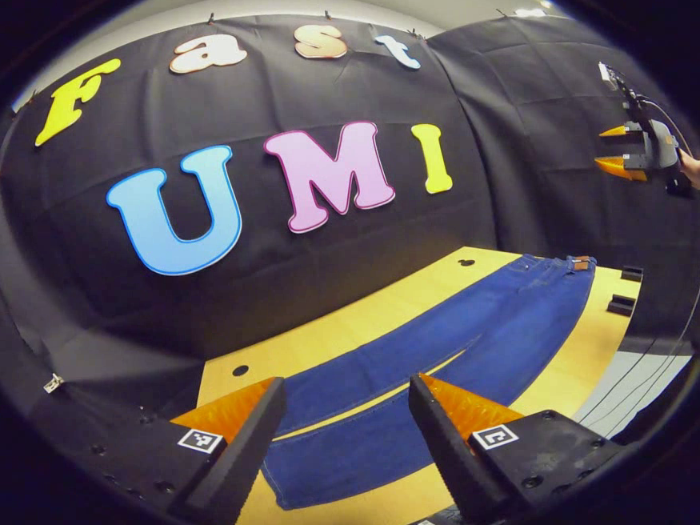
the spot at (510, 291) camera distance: 0.59 m
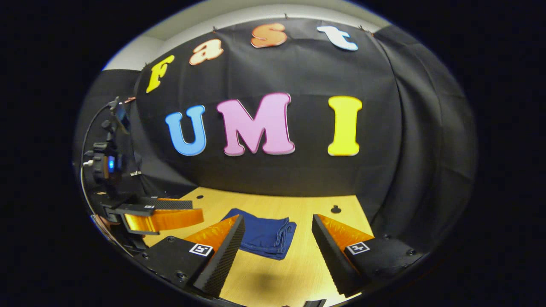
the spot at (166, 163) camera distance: 0.85 m
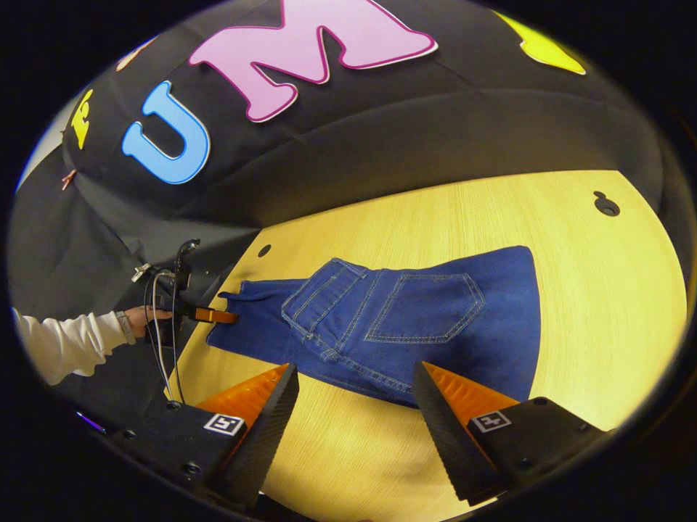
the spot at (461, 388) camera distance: 0.10 m
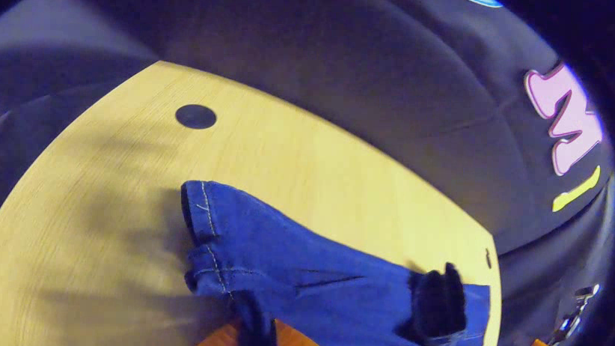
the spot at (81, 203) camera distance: 0.15 m
